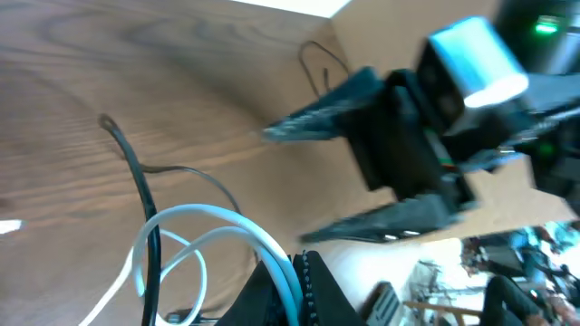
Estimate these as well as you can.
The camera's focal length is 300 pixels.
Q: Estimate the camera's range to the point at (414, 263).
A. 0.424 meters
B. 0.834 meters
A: B. 0.834 meters
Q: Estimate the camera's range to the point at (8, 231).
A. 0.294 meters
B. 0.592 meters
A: A. 0.294 meters
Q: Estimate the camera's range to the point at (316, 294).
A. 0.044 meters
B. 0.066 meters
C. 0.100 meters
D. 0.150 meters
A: B. 0.066 meters
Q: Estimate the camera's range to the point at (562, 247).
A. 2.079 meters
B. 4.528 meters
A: A. 2.079 meters
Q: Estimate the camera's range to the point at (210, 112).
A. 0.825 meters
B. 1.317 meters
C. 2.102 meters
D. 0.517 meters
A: D. 0.517 meters
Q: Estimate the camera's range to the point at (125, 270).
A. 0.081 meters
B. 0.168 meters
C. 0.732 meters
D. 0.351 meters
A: D. 0.351 meters
